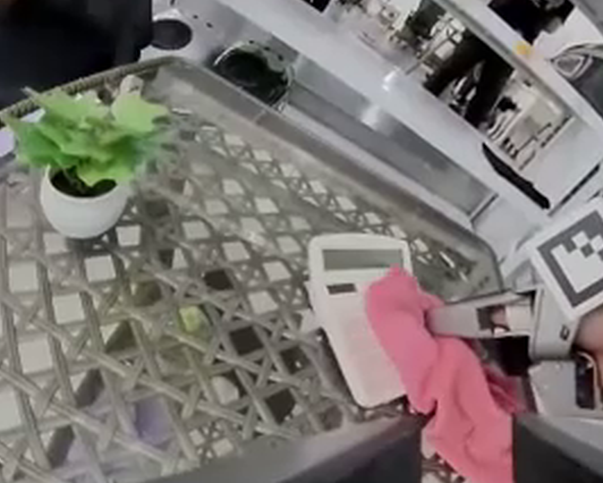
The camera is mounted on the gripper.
I want to know how far pixel (357, 205) is from the camera. In centimetres, please.
Pixel (357, 205) sits about 48.7 cm away.
Say how far pixel (576, 62) is from pixel (255, 397). In centimetres, please.
Around 138.8 cm.
Using depth, how far is pixel (148, 309) from pixel (463, 141), in centimetres?
It comes to 131.1 cm.
Is pixel (255, 397) farther from the camera than pixel (576, 62), or is it the other way around?
Probably pixel (576, 62).
Of pixel (465, 116) and pixel (556, 153), which sits deeper in the scene?
Pixel (465, 116) sits farther back.
